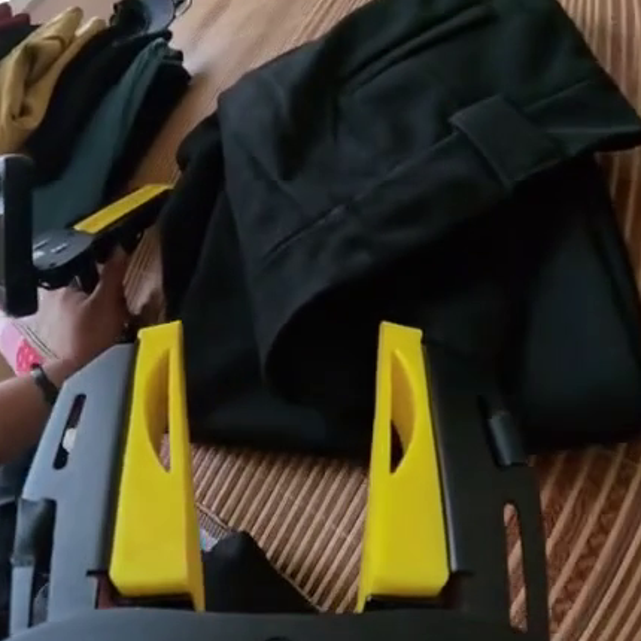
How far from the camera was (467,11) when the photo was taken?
0.757 feet

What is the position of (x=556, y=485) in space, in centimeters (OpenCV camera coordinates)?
(11.7, 7.8, 17.8)

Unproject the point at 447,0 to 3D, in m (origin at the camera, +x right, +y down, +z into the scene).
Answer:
(0.093, -0.222, 0.238)

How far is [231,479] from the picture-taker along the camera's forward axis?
268 mm

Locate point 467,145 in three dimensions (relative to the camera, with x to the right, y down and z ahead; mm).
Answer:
(75, -87, 195)

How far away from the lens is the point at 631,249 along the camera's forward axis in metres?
0.198

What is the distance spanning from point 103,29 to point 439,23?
21.51 inches

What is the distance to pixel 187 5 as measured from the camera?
79.5cm

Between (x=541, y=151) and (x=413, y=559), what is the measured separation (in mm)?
197

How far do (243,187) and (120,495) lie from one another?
9.03 inches

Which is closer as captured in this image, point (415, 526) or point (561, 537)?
point (415, 526)

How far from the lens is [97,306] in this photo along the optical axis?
0.354 m

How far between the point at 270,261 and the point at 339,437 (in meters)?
0.105

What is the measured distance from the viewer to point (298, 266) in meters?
0.214

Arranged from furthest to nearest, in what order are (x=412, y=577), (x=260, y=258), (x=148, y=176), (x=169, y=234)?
(x=148, y=176) > (x=169, y=234) > (x=260, y=258) > (x=412, y=577)

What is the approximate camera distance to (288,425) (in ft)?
0.816

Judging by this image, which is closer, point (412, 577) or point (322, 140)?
point (412, 577)

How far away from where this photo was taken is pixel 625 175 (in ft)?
0.691

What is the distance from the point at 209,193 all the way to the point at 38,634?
1.121ft

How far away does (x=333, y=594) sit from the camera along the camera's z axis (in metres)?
0.205

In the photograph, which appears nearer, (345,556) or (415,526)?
(415,526)

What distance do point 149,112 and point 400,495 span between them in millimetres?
615

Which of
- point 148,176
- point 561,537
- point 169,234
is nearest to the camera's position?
point 561,537
